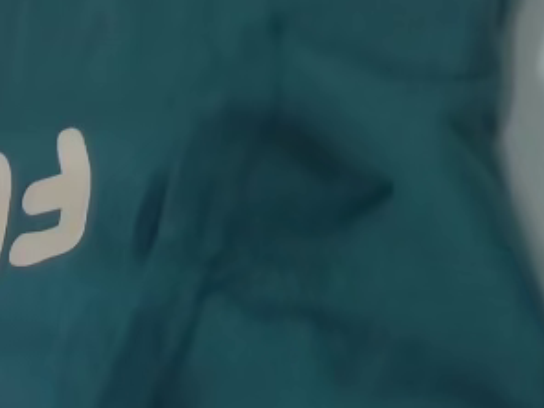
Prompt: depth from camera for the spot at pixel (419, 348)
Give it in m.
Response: 0.289 m

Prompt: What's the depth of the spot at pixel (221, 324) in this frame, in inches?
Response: 12.8 in

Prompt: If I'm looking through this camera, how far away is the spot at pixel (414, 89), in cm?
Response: 32.0 cm

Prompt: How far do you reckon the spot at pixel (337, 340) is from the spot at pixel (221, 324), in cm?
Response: 3.9 cm

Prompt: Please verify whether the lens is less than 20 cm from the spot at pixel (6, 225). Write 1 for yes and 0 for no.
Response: 0

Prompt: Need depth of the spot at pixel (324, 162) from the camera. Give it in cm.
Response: 33.5 cm

